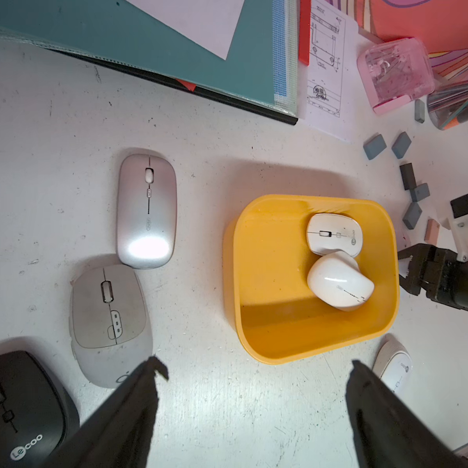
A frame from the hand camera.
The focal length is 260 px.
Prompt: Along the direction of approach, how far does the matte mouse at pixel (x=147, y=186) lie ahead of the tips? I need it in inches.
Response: 7.5

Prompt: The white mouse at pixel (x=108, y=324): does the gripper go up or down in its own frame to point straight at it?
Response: down

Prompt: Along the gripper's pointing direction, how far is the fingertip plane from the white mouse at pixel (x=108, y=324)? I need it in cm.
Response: 10.6

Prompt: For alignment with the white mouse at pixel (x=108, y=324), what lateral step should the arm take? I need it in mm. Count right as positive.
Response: -124

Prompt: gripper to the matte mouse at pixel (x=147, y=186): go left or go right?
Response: left

